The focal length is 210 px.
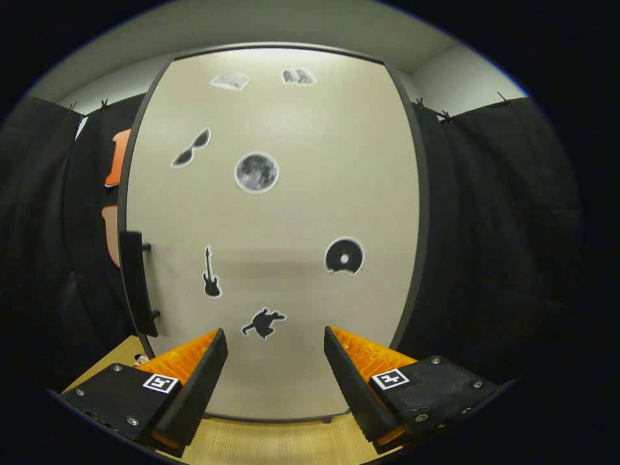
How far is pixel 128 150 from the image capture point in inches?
7.18

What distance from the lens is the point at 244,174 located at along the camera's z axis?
0.211m

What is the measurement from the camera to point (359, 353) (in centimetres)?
10.8

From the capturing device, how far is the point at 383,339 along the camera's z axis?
0.267 m

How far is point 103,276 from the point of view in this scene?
1.615 ft

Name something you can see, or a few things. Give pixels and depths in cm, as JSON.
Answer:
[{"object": "cabinet door", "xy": [277, 232], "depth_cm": 22.2}, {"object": "guitar", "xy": [209, 274], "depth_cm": 21.3}, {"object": "disc", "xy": [343, 256], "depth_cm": 23.8}, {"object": "moon", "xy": [256, 172], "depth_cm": 21.3}]

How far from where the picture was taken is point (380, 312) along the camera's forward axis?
258mm

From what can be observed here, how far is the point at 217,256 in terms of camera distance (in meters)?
0.213

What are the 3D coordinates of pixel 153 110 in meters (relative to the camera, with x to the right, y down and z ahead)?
(-0.215, -0.211, 0.181)

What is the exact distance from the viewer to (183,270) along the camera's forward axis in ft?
0.679

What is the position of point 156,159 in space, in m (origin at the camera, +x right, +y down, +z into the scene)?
(-0.188, -0.109, 0.191)

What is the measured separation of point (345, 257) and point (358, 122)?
0.197 metres

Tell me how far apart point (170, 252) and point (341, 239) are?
20.4cm

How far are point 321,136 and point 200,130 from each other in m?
0.149

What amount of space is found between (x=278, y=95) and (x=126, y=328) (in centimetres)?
103.6
